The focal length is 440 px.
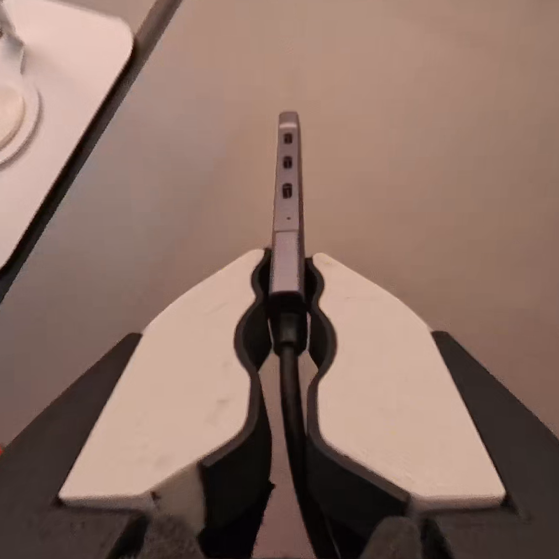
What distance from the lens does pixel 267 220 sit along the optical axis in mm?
272

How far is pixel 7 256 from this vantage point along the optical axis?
1.061ft

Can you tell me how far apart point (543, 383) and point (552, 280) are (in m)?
0.050

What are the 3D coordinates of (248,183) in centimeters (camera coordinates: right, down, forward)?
(-1.9, -6.0, 28.3)

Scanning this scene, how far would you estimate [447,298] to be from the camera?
0.228m

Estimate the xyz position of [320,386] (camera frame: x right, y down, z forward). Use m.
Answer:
(0.008, 0.020, 0.081)

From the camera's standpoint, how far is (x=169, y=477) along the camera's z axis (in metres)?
0.066

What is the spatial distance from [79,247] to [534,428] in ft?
0.990

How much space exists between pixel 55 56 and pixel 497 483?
418mm

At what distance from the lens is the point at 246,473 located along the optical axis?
7.1cm

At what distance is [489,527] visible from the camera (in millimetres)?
59

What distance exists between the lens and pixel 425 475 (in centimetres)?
6.5

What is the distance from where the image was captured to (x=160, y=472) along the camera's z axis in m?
0.067

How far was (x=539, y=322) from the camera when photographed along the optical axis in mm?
212

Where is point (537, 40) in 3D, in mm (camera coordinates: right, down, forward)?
(147, -135, 250)
